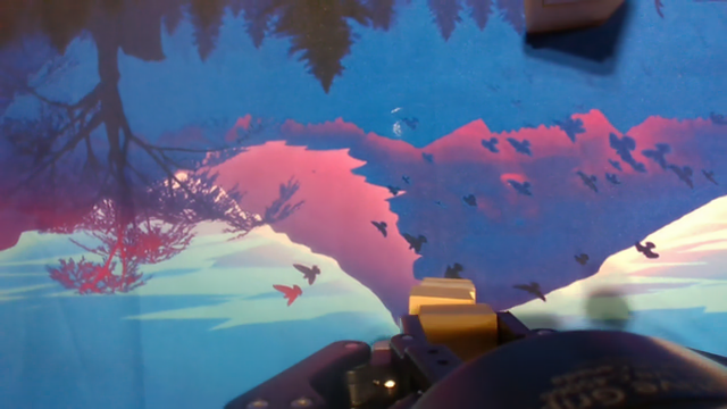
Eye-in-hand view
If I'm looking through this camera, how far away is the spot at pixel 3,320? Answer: 379 millimetres
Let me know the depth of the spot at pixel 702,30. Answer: 338 millimetres
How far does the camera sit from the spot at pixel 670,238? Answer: 342 millimetres
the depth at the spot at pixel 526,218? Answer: 349 millimetres
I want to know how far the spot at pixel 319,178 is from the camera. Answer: 360 millimetres
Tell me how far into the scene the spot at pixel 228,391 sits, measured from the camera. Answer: 366 millimetres
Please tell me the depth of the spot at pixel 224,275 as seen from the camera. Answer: 366 millimetres
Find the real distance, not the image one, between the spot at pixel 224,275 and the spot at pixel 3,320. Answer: 171 millimetres
